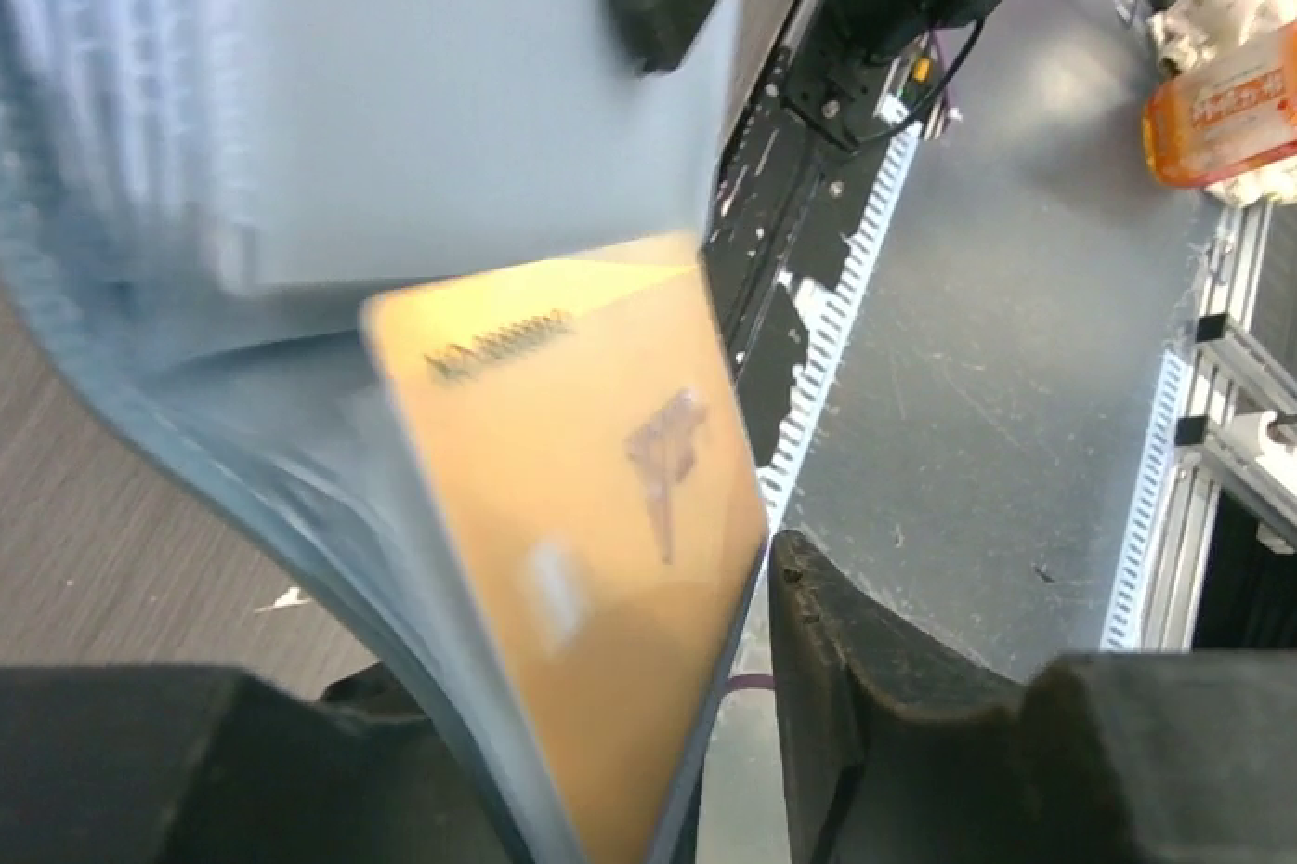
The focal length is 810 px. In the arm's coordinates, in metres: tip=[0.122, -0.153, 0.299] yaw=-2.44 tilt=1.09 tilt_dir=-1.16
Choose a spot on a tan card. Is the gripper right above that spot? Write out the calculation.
Tan card: at (549, 359)
Spot straight below the gripper: (411, 549)
Offset right in the image ≈ -0.045 m, after correcting for the viewing angle (in raw pixels, the point is right of the landing spot)
Offset up in the image ≈ 0.016 m
Image right, in the arm's axes = (cos(yaw), sin(yaw)) = (cos(-2.44), sin(-2.44)) = (-0.764, -0.645)
Image up, in the arm's axes = (-sin(yaw), cos(yaw)) = (0.645, -0.764)
Move = offset right × image right + offset up × image up = -0.045 × (-0.764, -0.645) + 0.016 × (0.645, -0.764) = (0.045, 0.017) m
Goal = tip + move = (0.122, -0.153) + (0.045, 0.017) = (0.167, -0.136) m
Length of the move = √(0.045² + 0.017²) = 0.048 m
Lined up (within 0.02 m)? 0.048 ≥ 0.02, so no
